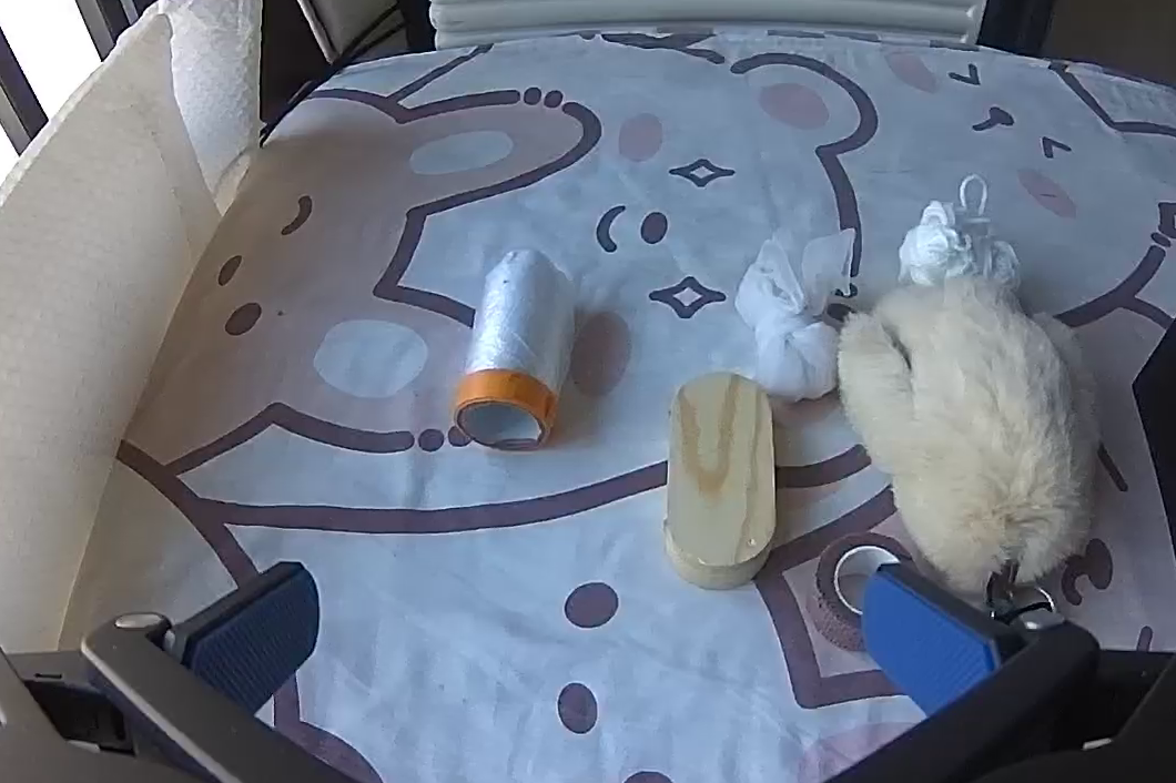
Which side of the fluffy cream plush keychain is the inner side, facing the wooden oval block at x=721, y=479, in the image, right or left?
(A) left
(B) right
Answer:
A
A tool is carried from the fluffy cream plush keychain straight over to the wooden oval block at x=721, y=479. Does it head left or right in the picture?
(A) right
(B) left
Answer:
B
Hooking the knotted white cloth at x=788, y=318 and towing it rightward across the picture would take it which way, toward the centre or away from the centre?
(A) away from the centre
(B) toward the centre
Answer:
A
